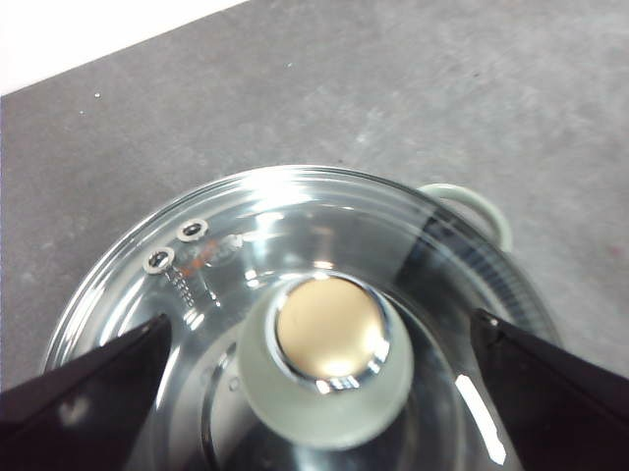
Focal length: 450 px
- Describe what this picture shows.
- A shiny round lid with a pale green knob in the middle sits on a grey, speckled surface, with a pale green loop handle sticking out beside it. The knob has a tan, round top edged with a shiny ring. Dark gripper fingers reach in from the two lower sides of the view, and a bright white area fills the top left corner.
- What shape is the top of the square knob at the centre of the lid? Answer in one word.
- Round
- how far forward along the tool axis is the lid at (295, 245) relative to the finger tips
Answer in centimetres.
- 15.5 centimetres
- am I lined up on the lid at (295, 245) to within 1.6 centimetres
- No
